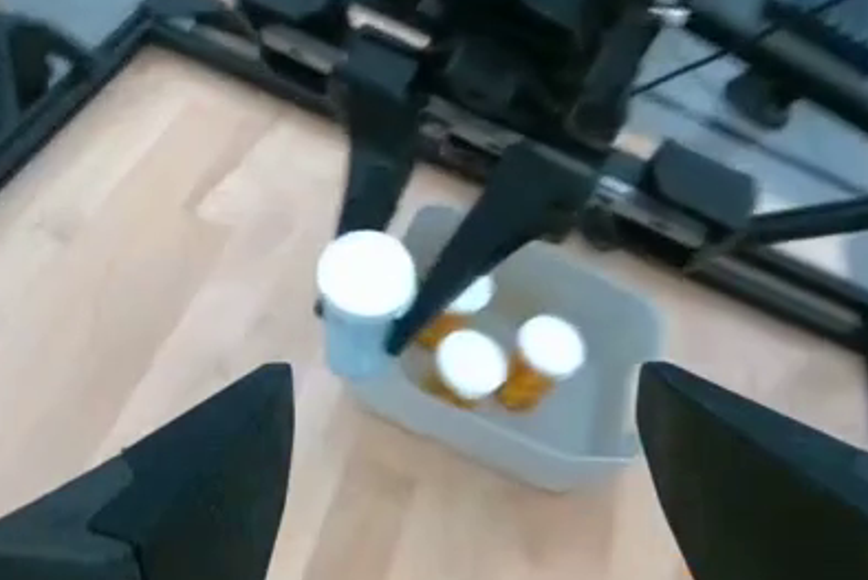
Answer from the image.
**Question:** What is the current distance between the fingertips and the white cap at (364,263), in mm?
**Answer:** 93

